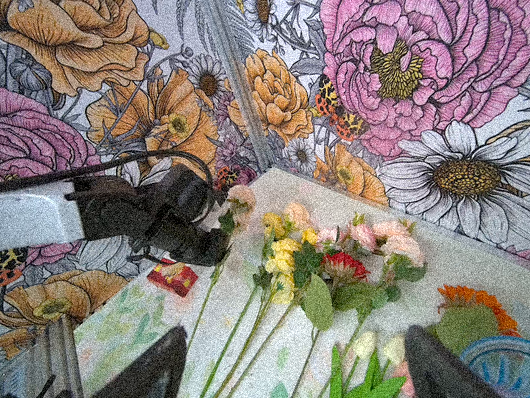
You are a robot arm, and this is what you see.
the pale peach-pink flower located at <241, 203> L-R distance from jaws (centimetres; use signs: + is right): -13
